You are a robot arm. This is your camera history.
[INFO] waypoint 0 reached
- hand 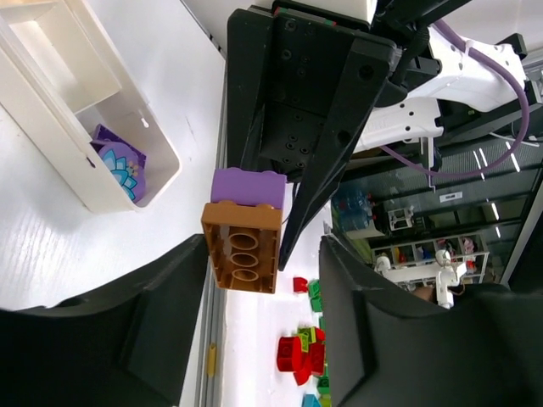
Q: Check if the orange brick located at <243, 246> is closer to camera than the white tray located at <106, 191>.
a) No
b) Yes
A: b
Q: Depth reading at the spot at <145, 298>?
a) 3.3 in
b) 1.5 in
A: a
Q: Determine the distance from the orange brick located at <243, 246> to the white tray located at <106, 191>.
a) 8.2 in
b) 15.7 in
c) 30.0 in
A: a
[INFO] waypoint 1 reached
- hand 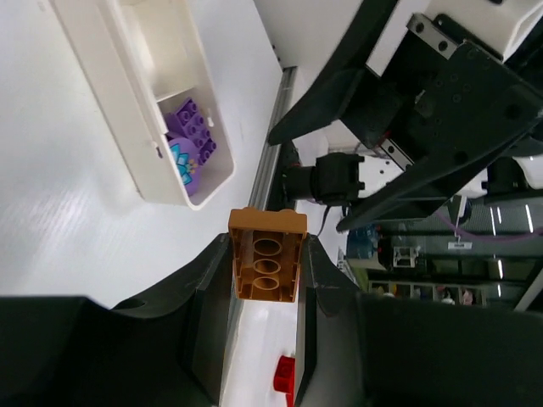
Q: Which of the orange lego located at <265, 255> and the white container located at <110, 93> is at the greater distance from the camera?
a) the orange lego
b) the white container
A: b
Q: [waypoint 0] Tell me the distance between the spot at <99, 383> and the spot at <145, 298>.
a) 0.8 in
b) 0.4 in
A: a
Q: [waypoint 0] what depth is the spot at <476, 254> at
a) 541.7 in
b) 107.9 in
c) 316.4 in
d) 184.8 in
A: d
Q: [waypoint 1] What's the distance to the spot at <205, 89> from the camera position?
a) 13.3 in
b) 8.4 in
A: a
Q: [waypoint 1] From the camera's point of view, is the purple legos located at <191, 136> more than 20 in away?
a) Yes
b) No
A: b
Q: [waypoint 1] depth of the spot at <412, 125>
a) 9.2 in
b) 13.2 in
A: a
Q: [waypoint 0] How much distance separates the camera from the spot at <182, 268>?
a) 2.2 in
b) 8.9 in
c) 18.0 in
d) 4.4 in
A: d
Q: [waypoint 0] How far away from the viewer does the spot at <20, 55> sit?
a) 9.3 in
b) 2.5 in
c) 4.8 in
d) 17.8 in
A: a
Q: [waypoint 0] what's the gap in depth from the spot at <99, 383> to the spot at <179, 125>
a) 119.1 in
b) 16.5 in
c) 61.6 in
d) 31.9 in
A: b
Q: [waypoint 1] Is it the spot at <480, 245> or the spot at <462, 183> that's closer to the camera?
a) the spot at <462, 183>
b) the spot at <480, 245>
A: a
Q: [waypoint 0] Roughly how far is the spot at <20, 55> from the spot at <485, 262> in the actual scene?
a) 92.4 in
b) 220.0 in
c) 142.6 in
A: b
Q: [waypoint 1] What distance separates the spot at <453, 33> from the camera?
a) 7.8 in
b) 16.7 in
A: a
